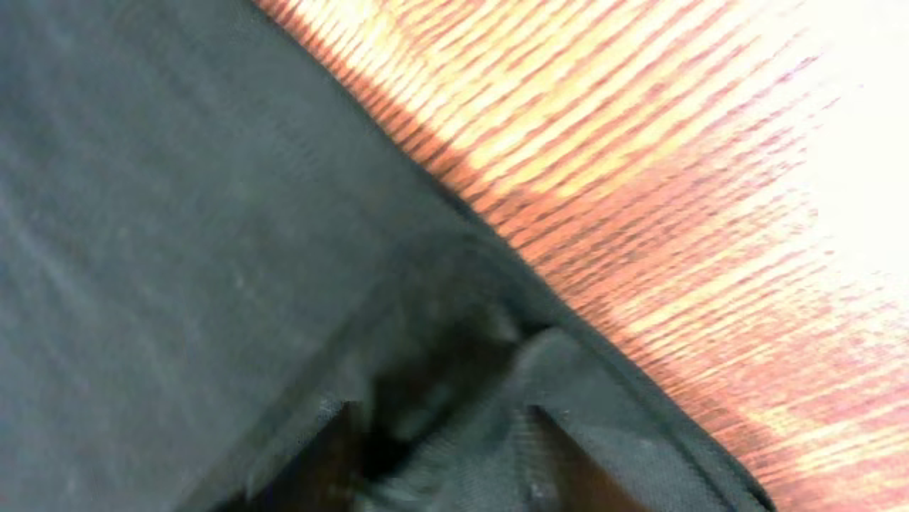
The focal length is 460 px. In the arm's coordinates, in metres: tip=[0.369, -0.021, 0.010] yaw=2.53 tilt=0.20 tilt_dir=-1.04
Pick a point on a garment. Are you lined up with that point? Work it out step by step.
Garment: pixel (237, 246)
Going straight down, the gripper lands at: (462, 379)
Error right in the picture ≈ -0.055 m
Error up in the picture ≈ 0.028 m
Picture right, in the arm's axes = (cos(yaw), sin(yaw)) = (cos(2.53), sin(2.53)) = (-0.819, 0.574)
Picture up, in the arm's axes = (-sin(yaw), cos(yaw)) = (-0.574, -0.819)
Move = error right × picture right + error up × picture up = -0.055 × (-0.819, 0.574) + 0.028 × (-0.574, -0.819) = (0.029, -0.055) m
New position = tip + move = (0.369, -0.021) + (0.029, -0.055) = (0.398, -0.076) m
Length of the move = √(0.029² + (-0.055)²) = 0.062 m
Lined up (within 0.02 m)? 0.062 ≥ 0.02, so no
